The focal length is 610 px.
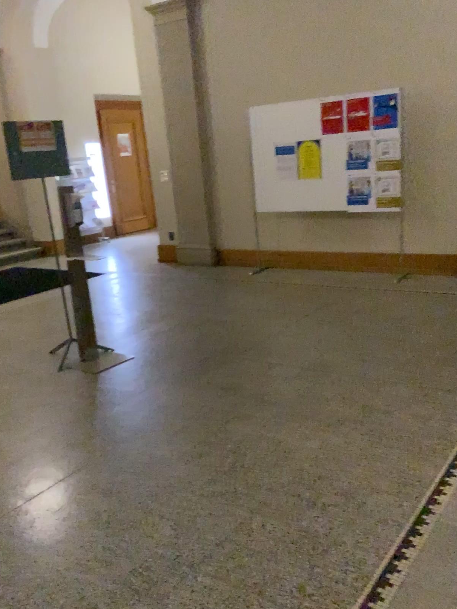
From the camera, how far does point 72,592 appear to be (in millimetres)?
2198

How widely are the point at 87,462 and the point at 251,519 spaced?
1038 mm

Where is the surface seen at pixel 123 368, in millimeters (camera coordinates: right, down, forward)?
(-775, 477, 4505)

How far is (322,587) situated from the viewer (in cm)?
210

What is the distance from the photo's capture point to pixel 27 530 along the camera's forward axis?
8.55ft

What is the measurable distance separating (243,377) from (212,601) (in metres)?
2.12

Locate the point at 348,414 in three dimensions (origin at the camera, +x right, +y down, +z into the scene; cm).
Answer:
(69, 63, 344)

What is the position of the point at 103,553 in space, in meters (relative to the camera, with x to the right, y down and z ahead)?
(-0.49, 0.99, 2.40)

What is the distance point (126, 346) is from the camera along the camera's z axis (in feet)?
16.4

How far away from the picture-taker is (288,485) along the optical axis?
9.12ft

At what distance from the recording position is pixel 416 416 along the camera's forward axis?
10.9 feet

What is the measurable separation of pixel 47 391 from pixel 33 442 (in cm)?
78

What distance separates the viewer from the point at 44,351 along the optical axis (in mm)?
5022

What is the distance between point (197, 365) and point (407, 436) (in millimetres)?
1774

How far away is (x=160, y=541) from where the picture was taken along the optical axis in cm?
244

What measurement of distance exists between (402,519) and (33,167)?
3.51m

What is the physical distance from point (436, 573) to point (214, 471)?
118cm

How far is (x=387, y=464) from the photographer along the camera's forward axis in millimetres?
2859
